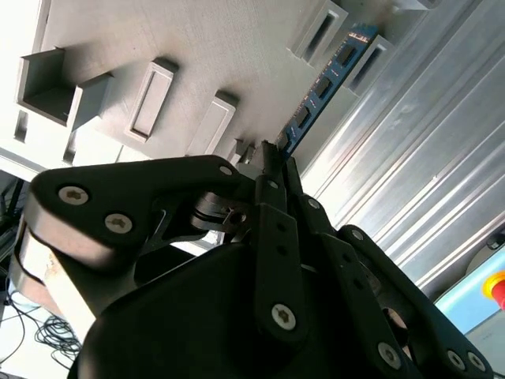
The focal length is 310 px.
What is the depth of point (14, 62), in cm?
22.2
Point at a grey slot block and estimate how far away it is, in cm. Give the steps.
Position in the image: (158, 76)
Opposite edges: (135, 137), (165, 60)
Size in the image = sqrt((165 - 135)^2 + (137 - 60)^2) = 83 px
Physical size: about 5.9 cm
Depth = focal length * physical size / size in the image = 310 * 5.9 / 83 = 22.0 cm
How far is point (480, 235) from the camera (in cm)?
28.8
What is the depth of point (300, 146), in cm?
24.4
